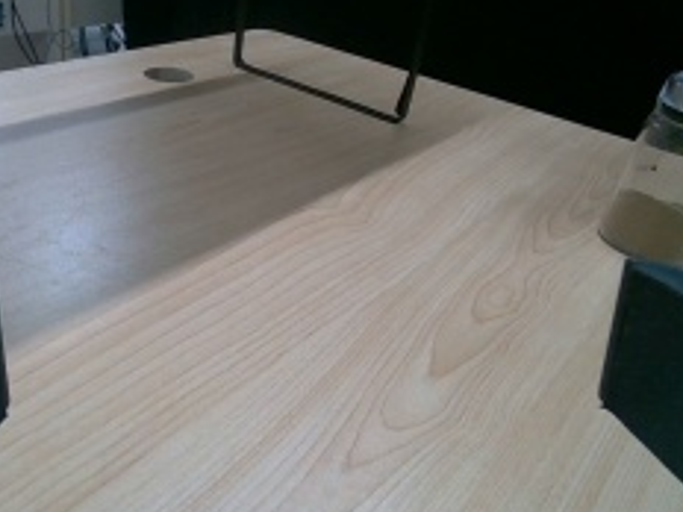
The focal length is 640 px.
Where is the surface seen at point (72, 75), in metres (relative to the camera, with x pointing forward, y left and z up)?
(0.588, 0.261, 0.177)

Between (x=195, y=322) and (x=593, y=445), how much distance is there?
18.2 centimetres

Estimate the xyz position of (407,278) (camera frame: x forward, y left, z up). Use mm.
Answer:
(380, -36, -13)

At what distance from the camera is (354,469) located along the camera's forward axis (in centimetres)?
25.0

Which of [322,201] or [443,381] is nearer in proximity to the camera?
[443,381]

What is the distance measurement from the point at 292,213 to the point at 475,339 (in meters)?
0.15

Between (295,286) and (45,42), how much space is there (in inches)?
61.72

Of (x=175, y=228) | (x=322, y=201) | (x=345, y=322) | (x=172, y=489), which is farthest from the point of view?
(x=322, y=201)

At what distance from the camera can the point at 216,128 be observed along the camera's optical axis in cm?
53.4

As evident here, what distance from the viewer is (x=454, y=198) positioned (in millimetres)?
489

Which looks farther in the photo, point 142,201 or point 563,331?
point 142,201

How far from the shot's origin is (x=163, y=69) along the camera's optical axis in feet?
2.15

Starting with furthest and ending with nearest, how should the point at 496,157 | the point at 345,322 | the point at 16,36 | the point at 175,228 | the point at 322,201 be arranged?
1. the point at 16,36
2. the point at 496,157
3. the point at 322,201
4. the point at 175,228
5. the point at 345,322

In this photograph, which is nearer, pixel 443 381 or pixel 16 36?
pixel 443 381

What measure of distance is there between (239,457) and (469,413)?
0.11 metres

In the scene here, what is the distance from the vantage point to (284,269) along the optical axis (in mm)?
363

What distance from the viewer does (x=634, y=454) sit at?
289 millimetres

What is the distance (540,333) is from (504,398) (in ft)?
0.21

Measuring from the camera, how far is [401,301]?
0.36 meters

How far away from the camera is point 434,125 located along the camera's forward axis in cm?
63.2

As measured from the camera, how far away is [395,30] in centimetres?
116.6

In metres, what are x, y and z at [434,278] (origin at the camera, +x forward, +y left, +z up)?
(0.386, -0.052, -0.013)

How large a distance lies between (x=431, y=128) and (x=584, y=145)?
0.485 ft
